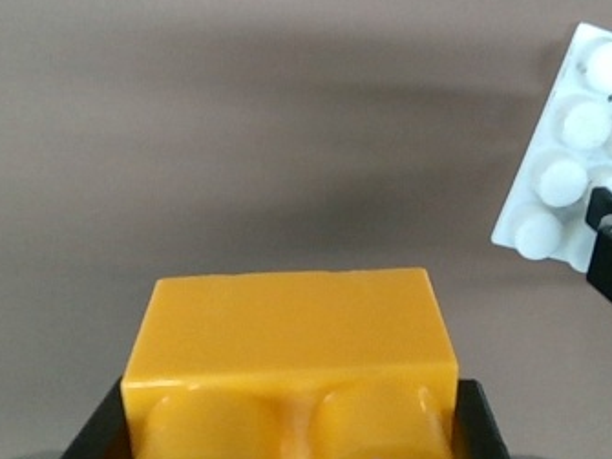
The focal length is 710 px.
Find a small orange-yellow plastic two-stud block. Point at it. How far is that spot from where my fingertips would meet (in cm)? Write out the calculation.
Where the fingertips would meet: pixel (299, 409), depth ~ 16.4 cm
Small orange-yellow plastic two-stud block: pixel (274, 384), depth ~ 13.0 cm
Forward = object depth - fingertip depth = 13.0 - 16.4 = -3.4 cm
Right of the fingertips ~ -0.2 cm
Down from the fingertips ~ -1.7 cm
Total distance = sqrt(forward**2 + right**2 + down**2) = sqrt((-3.4)**2 + (-0.2)**2 + (-1.7)**2) = 3.8 cm
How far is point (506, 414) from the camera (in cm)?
43.9
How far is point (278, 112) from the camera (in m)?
0.360
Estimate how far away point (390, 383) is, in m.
0.132
